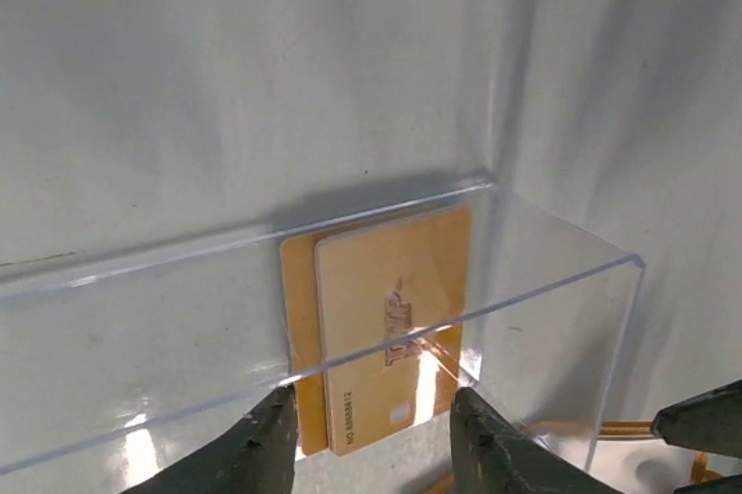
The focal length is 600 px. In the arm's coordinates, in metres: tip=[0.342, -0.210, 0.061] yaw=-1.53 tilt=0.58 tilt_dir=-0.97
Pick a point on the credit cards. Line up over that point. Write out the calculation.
Credit cards: at (390, 329)
Where the gripper would land: (294, 306)
Error right in the image ~ 0.034 m
Error up in the image ~ -0.019 m
Image right, in the arm's axes = (cos(yaw), sin(yaw)) = (cos(-1.53), sin(-1.53)) = (0.041, -0.999)
Image up, in the arm's axes = (-sin(yaw), cos(yaw)) = (0.999, 0.041)
Move = error right * image right + error up * image up = 0.034 * (0.041, -0.999) + (-0.019) * (0.999, 0.041) = (-0.018, -0.035) m
Target = tip + move = (0.342, -0.210) + (-0.018, -0.035) = (0.324, -0.245) m
Distance to move = sqrt((-0.018)**2 + (-0.035)**2) = 0.039 m
Lined up to begin with (within 0.02 m)? 0.039 >= 0.02, so no
